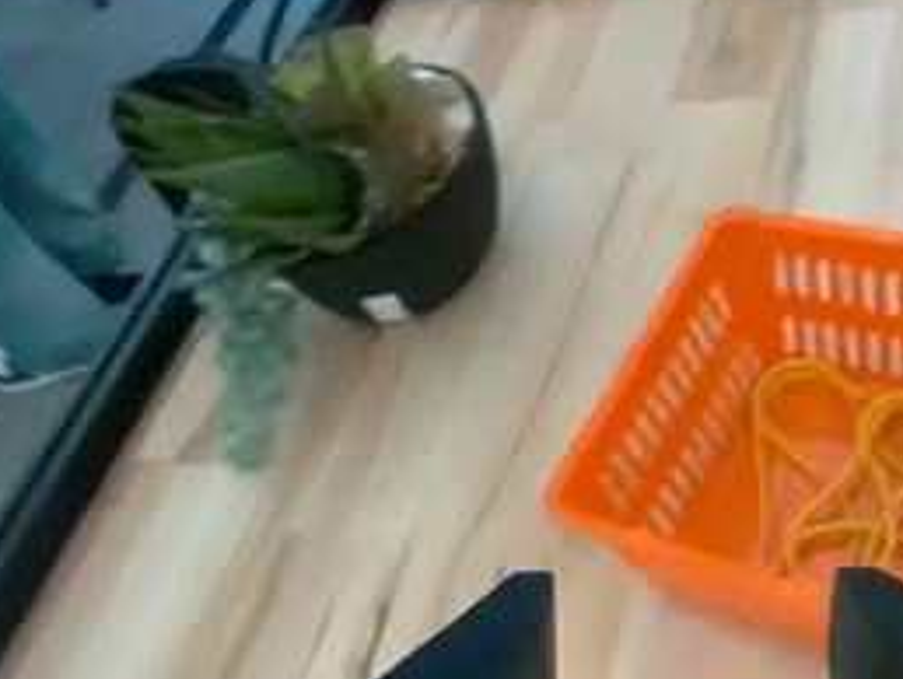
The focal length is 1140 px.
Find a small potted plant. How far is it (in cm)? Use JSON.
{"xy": [316, 162], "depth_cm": 36.8}
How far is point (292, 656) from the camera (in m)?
0.363
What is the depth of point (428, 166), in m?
0.394
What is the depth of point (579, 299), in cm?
42.0
